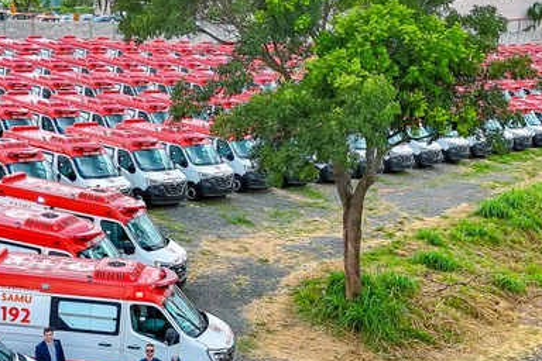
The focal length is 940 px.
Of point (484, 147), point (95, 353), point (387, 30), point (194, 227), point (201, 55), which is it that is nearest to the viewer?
point (95, 353)

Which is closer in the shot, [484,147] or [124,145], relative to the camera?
[124,145]

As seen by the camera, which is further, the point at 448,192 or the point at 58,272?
the point at 448,192

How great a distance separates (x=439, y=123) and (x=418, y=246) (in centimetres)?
759

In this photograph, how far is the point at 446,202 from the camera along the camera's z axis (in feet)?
108

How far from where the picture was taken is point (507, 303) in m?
23.4

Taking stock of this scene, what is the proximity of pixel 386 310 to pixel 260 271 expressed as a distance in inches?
166

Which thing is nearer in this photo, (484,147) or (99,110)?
(99,110)

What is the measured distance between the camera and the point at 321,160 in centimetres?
1939

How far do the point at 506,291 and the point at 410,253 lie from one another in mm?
2951

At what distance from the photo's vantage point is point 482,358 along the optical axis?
19774 mm

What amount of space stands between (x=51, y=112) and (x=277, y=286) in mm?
13282

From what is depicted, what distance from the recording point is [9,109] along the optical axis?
1234 inches

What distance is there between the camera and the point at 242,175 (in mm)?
32144

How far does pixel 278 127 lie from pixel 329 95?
123 cm

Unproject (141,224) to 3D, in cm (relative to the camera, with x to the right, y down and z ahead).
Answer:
(-283, 97, 2051)

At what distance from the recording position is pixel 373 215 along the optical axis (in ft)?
99.6

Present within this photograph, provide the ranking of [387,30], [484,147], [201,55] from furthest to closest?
[201,55]
[484,147]
[387,30]

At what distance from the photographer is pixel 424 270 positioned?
24.3m

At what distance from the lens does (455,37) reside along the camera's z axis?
19.4m

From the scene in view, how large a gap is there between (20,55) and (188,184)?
2641 centimetres

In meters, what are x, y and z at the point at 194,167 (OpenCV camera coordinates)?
(-2.47, -0.43, 30.15)

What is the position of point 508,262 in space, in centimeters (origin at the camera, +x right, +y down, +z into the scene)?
(670, 235, 2701)
